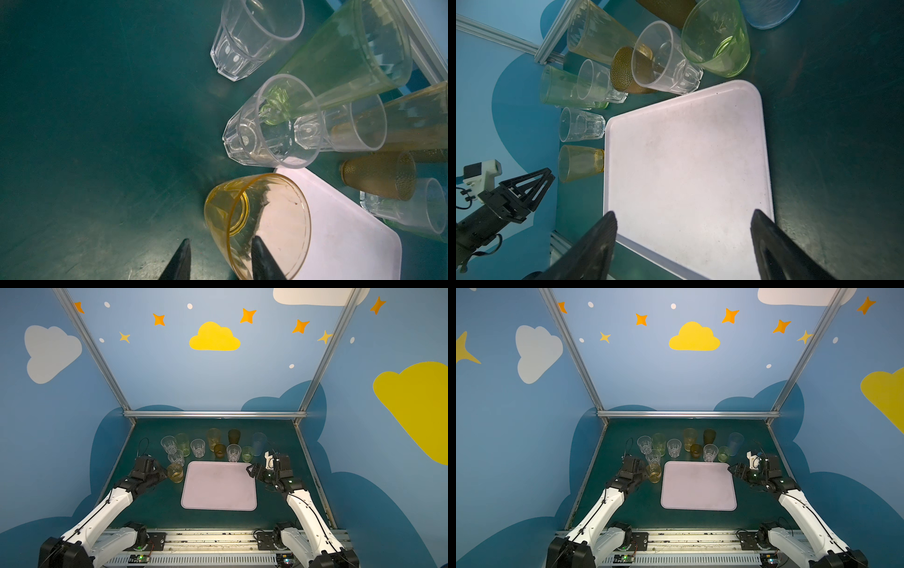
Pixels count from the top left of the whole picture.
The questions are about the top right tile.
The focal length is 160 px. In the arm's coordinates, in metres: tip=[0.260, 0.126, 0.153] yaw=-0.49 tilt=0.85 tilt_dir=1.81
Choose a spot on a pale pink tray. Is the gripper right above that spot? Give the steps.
Pale pink tray: pixel (686, 157)
Where the gripper would land: (746, 186)
Error right in the picture ≈ -0.095 m
Error up in the picture ≈ 0.034 m
Picture right, in the arm's axes = (cos(yaw), sin(yaw)) = (cos(-0.49), sin(-0.49)) = (0.882, -0.471)
Picture up, in the arm's axes = (-sin(yaw), cos(yaw)) = (0.471, 0.882)
Move = error right × picture right + error up × picture up = -0.095 × (0.882, -0.471) + 0.034 × (0.471, 0.882) = (-0.068, 0.075) m
Target = tip + move = (0.260, 0.126) + (-0.068, 0.075) = (0.192, 0.201) m
Length of the move = √((-0.068)² + 0.075²) = 0.101 m
Lined up (within 0.02 m)? 0.101 ≥ 0.02, so no
